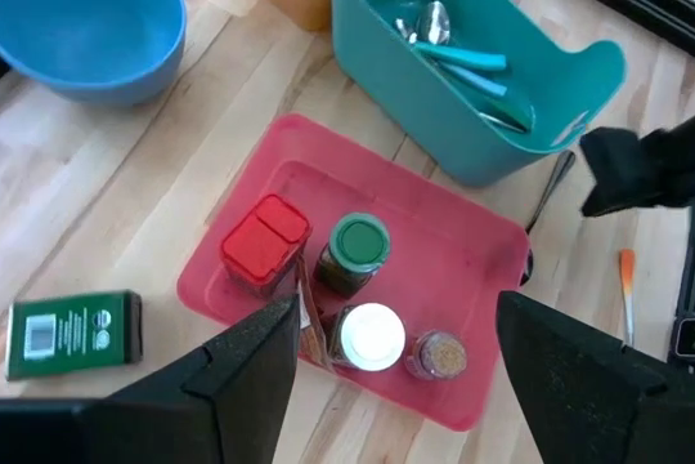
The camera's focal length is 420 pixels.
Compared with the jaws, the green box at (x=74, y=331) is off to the left.
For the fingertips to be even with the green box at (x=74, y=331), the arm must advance 17.0 cm.
